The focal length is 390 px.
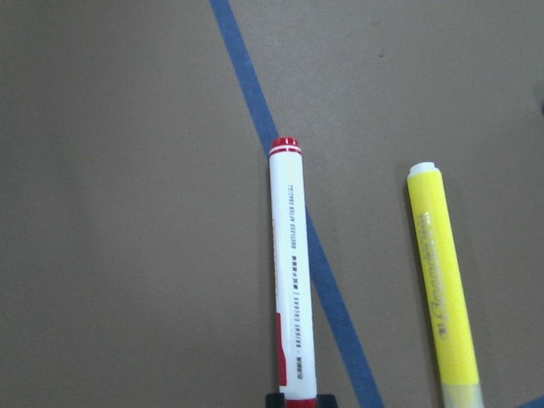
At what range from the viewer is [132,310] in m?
0.177

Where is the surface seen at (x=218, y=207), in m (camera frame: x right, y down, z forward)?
(-0.026, 0.001, 0.191)

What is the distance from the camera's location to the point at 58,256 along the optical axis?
0.182m

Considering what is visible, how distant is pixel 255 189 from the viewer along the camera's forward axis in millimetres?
194

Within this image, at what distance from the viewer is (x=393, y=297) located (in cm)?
18.3

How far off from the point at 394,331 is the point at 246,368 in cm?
6.9

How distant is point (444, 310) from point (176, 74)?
0.175 meters

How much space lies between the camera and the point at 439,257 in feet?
0.577

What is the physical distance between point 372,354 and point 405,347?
0.015 metres

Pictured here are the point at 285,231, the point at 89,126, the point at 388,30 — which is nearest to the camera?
the point at 285,231

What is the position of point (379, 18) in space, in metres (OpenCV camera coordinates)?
(0.061, -0.106, 0.223)

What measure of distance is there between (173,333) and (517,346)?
0.511 ft

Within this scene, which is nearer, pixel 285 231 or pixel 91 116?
pixel 285 231

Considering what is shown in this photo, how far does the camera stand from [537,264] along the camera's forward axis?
190 millimetres

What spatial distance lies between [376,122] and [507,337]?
0.119 metres

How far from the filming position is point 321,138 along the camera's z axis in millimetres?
203

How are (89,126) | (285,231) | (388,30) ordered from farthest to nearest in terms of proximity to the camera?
(388,30)
(89,126)
(285,231)

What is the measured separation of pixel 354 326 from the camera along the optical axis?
0.179 meters

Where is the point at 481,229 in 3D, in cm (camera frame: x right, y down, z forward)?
(10.3, 1.1, 19.3)

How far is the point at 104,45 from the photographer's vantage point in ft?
0.695

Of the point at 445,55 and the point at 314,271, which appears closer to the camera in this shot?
the point at 314,271

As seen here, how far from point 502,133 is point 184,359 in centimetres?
19.4
